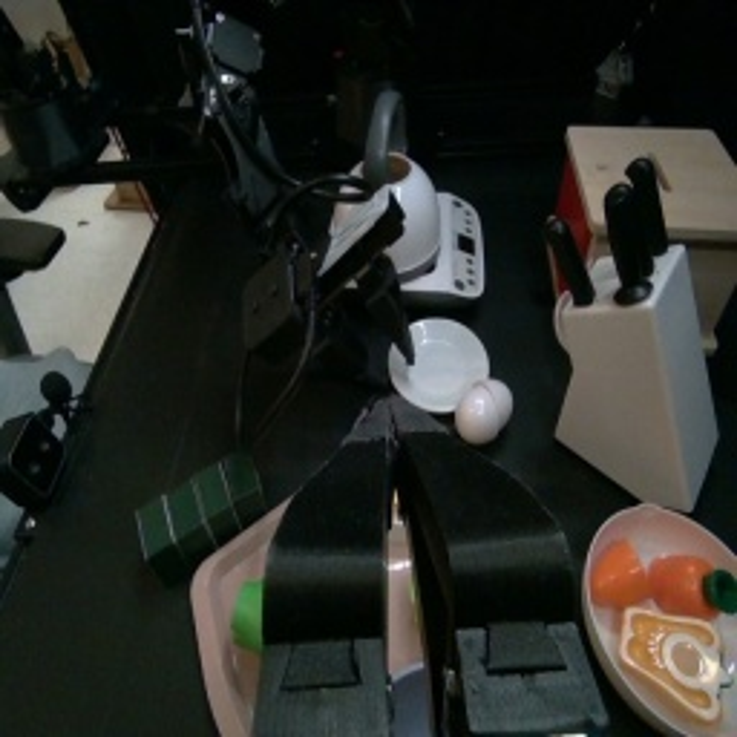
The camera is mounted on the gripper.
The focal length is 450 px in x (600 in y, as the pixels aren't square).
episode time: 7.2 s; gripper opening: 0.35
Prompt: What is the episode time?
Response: 7.2 s

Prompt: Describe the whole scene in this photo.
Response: A black gripper reaches over a dark tabletop set with kitchen items and toy food. There is a kettle on a white base, a small white dish, a knife block, and pink dishes near the front. Another piece of dark robotic equipment with cables stands on the left side of the table.

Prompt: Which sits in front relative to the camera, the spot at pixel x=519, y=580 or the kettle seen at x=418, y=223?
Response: Pretty sure it's the spot at pixel x=519, y=580.

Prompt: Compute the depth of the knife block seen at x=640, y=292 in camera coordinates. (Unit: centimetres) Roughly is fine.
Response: Roughly 30 cm.

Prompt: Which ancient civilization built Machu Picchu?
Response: The Inca

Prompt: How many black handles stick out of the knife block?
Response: Four

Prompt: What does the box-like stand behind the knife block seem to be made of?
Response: Light-coloured wood

